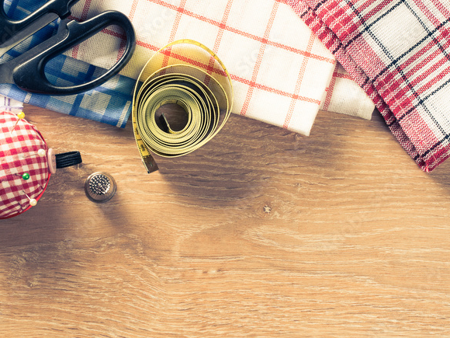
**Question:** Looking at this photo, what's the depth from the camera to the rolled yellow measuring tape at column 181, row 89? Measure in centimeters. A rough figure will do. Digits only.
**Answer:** 37

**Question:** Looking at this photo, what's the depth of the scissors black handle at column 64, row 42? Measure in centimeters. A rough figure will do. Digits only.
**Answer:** 35

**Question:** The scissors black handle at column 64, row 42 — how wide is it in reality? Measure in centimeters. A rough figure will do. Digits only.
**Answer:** 4

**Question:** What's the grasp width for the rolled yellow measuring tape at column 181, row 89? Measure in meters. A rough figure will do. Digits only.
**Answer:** 0.06

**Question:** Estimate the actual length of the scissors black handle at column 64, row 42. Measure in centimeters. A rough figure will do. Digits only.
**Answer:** 7

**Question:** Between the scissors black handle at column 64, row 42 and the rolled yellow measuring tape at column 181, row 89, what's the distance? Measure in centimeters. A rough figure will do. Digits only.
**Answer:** 7

